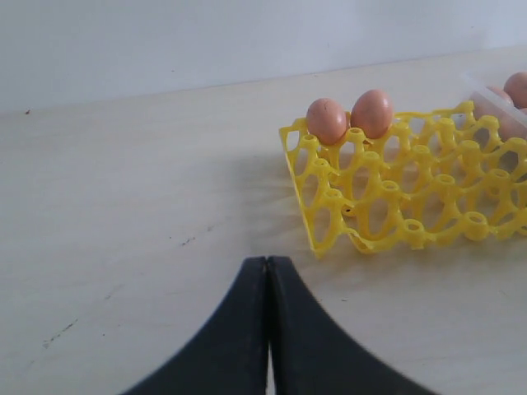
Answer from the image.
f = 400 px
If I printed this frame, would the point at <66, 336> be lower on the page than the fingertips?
Yes.
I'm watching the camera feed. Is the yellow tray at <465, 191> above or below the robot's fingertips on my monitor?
The yellow tray at <465, 191> appears above the robot's fingertips in the 2D image.
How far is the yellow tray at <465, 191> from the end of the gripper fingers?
Distance from the fingertips to the yellow tray at <465, 191>: 29.8 cm.
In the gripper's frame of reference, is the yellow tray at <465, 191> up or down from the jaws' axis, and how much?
For the arm to point straight at the yellow tray at <465, 191>, its up/down shift in the gripper's frame is 6.4 cm down.
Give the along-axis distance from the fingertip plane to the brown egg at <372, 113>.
Along the gripper's pointing direction, the brown egg at <372, 113> lies ahead of the fingertips by 31.1 cm.
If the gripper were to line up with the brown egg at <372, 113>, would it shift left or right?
The brown egg at <372, 113> is positioned to the gripper's right.
